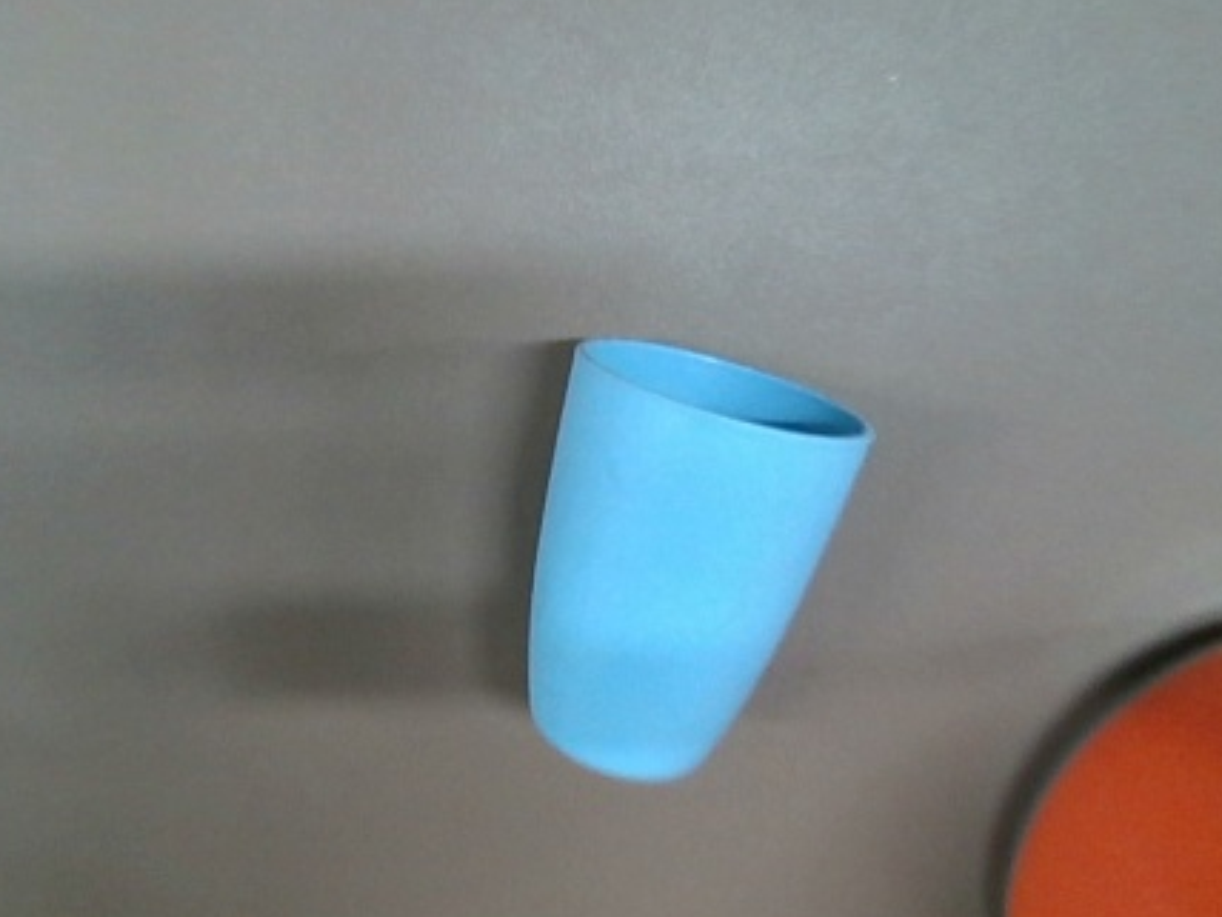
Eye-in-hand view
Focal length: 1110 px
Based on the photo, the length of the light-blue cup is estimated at 11.8 centimeters.
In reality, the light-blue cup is 6.8 centimeters wide.
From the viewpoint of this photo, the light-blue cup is 25.9 centimeters away.
